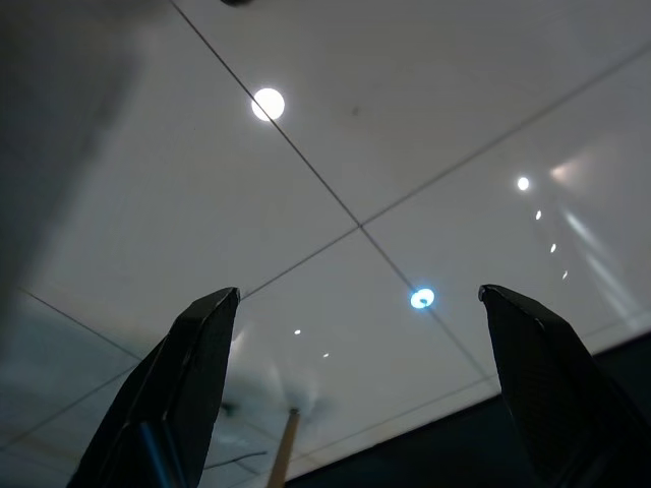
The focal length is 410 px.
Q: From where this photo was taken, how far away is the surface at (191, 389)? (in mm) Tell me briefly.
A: The camera is separated from the surface at (191, 389) by 79 millimeters.
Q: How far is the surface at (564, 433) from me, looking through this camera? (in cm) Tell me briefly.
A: Looking through the camera, the surface at (564, 433) is about 7.5 centimeters away.
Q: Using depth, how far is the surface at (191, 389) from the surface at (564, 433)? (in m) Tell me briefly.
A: The distance from the surface at (191, 389) to the surface at (564, 433) is 0.069 meters.
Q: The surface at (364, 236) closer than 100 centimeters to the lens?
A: yep
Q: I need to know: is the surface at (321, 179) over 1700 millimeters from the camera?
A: nope
